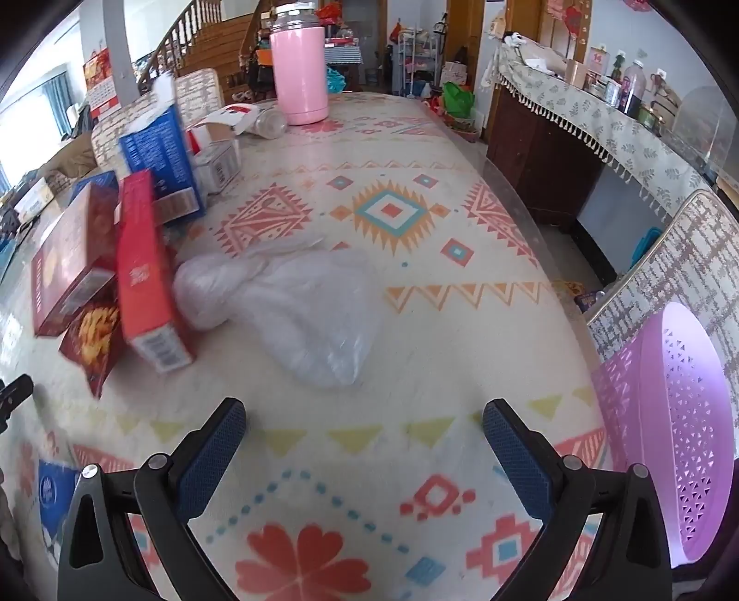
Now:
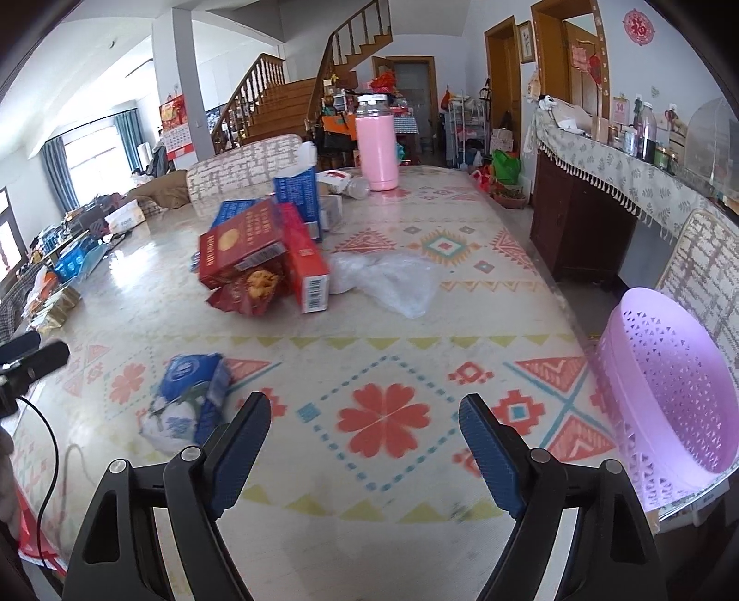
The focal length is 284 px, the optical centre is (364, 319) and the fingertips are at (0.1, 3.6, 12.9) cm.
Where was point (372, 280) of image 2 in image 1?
[253, 313]
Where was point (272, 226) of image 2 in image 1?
[82, 242]
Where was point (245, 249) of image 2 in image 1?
[61, 287]
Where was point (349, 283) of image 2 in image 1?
[219, 315]
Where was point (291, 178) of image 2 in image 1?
[140, 133]
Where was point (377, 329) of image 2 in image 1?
[272, 408]
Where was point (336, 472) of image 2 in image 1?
out of view
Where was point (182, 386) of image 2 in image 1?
[55, 518]
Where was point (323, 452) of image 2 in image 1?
out of view
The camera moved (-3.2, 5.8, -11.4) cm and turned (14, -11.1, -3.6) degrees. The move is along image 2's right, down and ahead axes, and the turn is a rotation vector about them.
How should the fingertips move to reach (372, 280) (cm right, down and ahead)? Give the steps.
Match in image 1: (253, 313)
Lens distortion: small
With the camera's turn undone = (253, 313) rotated by (-14, 11.1, 3.6) degrees = (310, 377)
Shift in y = 377 − 280 = 97 px
Pixels from centre = 377 − 319 = 58 px
Depth = (focal length × move down − pixels from centre × move ahead) ÷ shift = (284 × 5.8 − 58 × (-11.4)) ÷ 97 = (1647.2 − (-661.2)) ÷ 97 = 2308.4 ÷ 97 = 23.8 cm
Right of the camera = (x − centre x) × depth ÷ focal length = (372 − 364) × 23.8 ÷ 284 = 0.7 cm
Down from the camera = (y − centre y) × depth ÷ focal length = (280 − 319) × 23.8 ÷ 284 = -3.3 cm
Offset = (right, down, depth) − fingertips = (0.7, -3.3, 23.8) − (0.1, 3.6, 12.9) = (0.6, -6.9, 10.9) cm
Would the fingertips close on that exact spot? no
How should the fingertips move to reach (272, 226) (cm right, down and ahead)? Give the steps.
Match in image 1: (82, 242)
Lens distortion: too large to triangulate
Estimated depth ≈ 22.4 cm
Right of the camera ≈ -7.8 cm
Down from the camera ≈ -7.9 cm
Offset = (right, down, depth) − fingertips = (-7.8, -7.9, 22.4) − (0.1, 3.6, 12.9) = (-7.9, -11.5, 9.5) cm
Would the fingertips close on that exact spot? no
